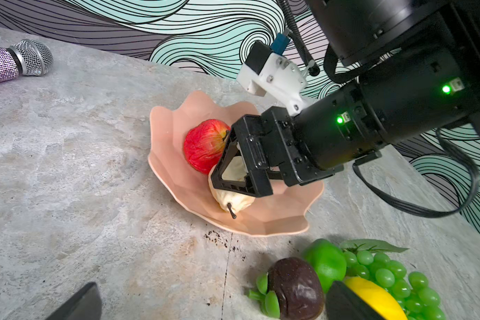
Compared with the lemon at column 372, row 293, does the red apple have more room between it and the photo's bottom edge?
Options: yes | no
yes
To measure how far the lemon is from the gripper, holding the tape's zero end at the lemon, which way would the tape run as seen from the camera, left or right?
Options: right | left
left
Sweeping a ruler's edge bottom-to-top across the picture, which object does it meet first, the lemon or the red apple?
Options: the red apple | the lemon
the lemon
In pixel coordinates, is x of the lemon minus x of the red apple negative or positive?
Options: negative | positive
positive
